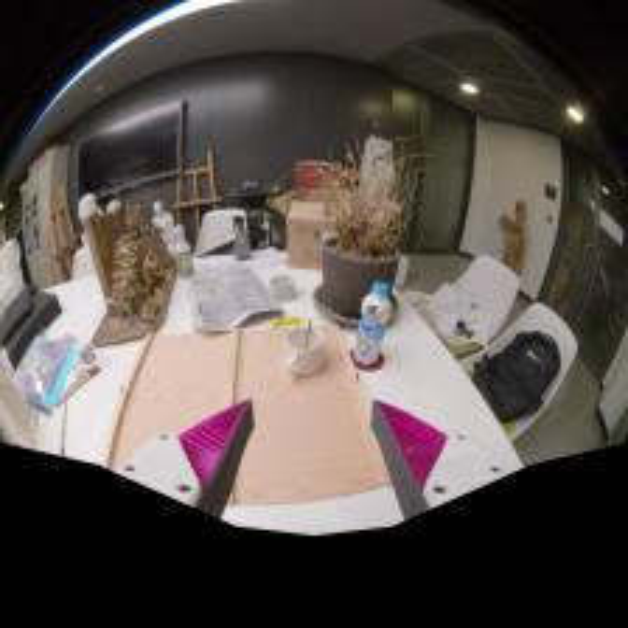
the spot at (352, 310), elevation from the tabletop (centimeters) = 4.9
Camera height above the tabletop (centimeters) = 42.9
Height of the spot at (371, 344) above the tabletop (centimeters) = 7.0
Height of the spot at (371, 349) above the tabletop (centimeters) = 5.5
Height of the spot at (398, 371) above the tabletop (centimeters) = 0.0
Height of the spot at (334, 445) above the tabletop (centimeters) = 0.0
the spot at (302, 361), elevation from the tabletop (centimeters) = 5.4
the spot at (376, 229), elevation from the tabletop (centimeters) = 26.8
